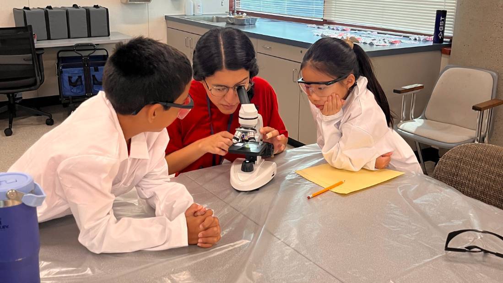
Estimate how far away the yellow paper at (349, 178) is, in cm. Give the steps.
Edges: (297, 170), (393, 178)
Actual size parallel to the image plane ≈ 34.2 cm
Size in the image = sqrt((393 - 297)^2 + (178 - 170)^2) = 96 px
Focal length ≈ 450 px
Distance = focal length * actual size / size in the image = 450 * 34.2 / 96 = 160.3 cm
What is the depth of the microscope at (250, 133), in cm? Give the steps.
Edges: (242, 86), (249, 191)
Actual size parallel to the image plane ≈ 34.7 cm
Size in the image = sqrt((249 - 242)^2 + (191 - 86)^2) = 105 px
Distance = focal length * actual size / size in the image = 450 * 34.7 / 105 = 148.7 cm
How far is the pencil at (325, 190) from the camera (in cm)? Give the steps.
Edges: (307, 198), (344, 181)
Actual size parallel to the image plane ≈ 13.3 cm
Size in the image = sqrt((344 - 307)^2 + (198 - 181)^2) = 41 px
Distance = focal length * actual size / size in the image = 450 * 13.3 / 41 = 146.0 cm
